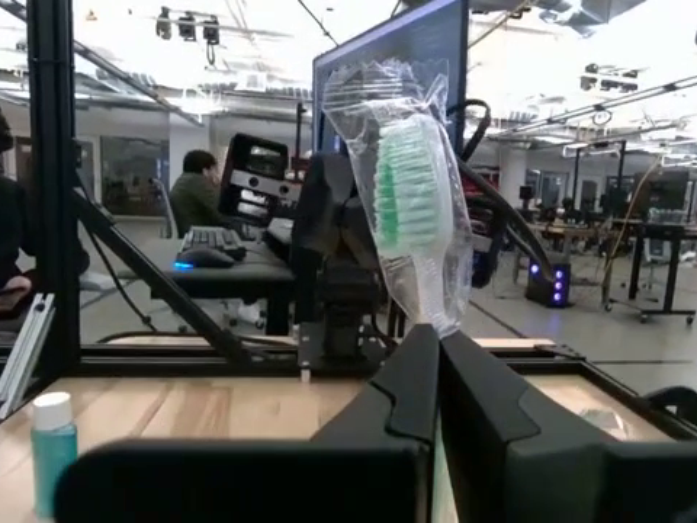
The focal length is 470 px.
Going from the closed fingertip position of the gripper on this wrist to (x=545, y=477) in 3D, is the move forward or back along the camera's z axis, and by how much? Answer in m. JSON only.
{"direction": "back", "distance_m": 0.062}

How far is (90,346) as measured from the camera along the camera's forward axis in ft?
2.207

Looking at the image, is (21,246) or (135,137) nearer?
(21,246)

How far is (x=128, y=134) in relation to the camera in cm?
498.4

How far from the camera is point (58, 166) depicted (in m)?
0.587

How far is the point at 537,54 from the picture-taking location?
15.745ft

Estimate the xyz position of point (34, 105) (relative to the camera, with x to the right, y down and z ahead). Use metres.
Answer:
(-0.360, -0.180, 0.575)

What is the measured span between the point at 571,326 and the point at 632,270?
52.36 inches

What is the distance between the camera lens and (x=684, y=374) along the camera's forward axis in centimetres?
315.2

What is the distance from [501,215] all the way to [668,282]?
5393mm

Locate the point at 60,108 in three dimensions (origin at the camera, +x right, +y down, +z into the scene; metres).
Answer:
(-0.334, -0.179, 0.580)

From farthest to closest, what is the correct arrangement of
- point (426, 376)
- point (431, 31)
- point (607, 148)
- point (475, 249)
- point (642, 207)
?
1. point (607, 148)
2. point (642, 207)
3. point (431, 31)
4. point (475, 249)
5. point (426, 376)

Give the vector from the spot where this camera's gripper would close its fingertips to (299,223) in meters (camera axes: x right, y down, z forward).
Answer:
(-0.050, -0.043, 0.188)

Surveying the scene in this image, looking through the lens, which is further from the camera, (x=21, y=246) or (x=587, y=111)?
(x=587, y=111)

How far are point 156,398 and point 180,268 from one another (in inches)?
20.00

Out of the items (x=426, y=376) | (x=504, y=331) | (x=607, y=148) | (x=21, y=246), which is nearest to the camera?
(x=426, y=376)

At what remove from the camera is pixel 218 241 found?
130.2 centimetres

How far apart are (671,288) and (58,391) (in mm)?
5422

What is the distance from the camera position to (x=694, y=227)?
452.3 cm

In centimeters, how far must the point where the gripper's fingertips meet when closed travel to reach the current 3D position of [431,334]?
1.3

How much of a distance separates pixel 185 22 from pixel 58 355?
5007 millimetres

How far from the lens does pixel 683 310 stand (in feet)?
15.350

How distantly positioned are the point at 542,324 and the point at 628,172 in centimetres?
230.4

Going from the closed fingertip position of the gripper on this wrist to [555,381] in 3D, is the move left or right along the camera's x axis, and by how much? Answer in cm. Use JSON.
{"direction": "right", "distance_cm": 28.4}

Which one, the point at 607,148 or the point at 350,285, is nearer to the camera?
the point at 350,285

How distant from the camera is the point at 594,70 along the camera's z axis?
487.0 cm

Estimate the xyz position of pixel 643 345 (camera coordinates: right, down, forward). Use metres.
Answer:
(2.523, 0.714, 3.785)
